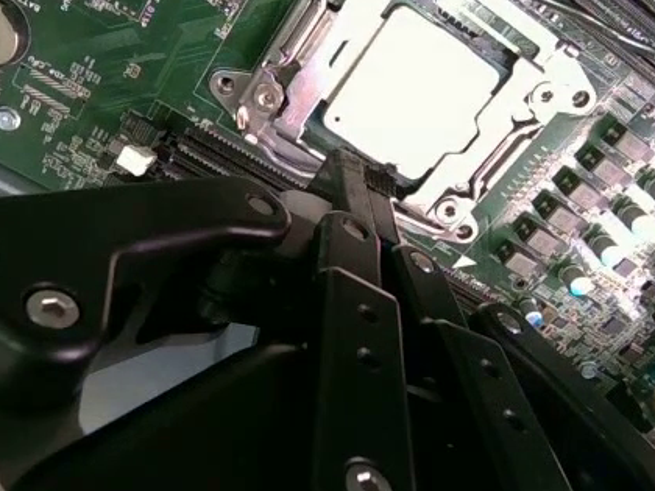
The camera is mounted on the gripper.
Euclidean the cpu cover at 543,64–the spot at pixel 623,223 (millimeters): 68
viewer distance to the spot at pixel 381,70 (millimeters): 177
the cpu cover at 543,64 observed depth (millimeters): 184
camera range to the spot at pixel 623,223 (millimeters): 216
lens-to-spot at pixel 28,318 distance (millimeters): 67
